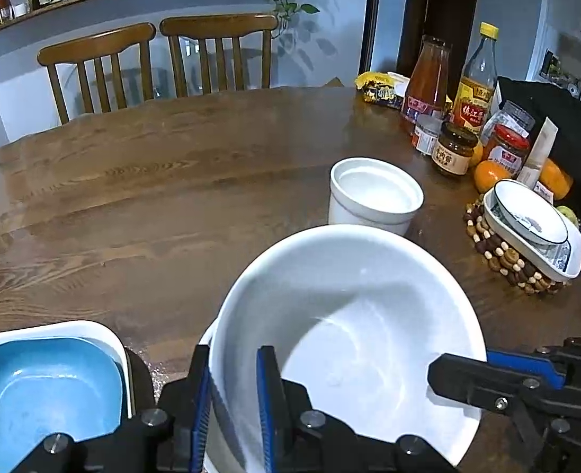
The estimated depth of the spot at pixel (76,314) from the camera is 8.5 inches.
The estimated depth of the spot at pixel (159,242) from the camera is 11.2 inches.
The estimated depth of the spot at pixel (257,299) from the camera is 5.2 inches.
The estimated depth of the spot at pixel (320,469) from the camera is 2.4 inches.
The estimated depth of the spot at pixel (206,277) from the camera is 10.2 inches.
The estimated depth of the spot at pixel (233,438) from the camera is 3.7 inches.
